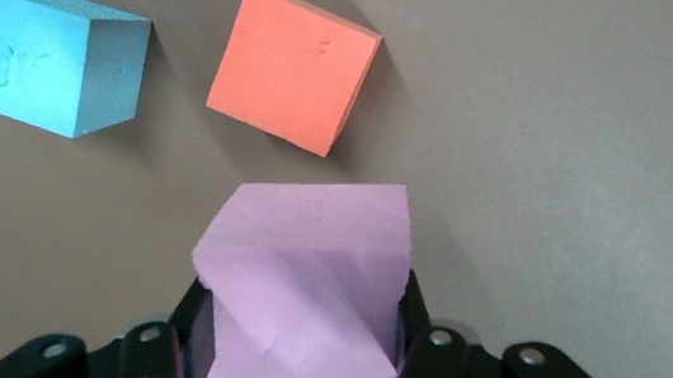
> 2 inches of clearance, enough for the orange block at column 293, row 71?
no
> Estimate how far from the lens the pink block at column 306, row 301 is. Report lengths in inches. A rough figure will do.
From the viewpoint of this photo, the pink block at column 306, row 301 is 5 inches away.
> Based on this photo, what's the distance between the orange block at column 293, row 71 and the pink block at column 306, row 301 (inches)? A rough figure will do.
The vector from the orange block at column 293, row 71 to the pink block at column 306, row 301 has a length of 4 inches.
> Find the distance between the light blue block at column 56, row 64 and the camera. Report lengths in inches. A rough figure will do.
In camera coordinates, the light blue block at column 56, row 64 has a depth of 9 inches.
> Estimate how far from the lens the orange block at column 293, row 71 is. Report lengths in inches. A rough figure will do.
The camera is separated from the orange block at column 293, row 71 by 9 inches.
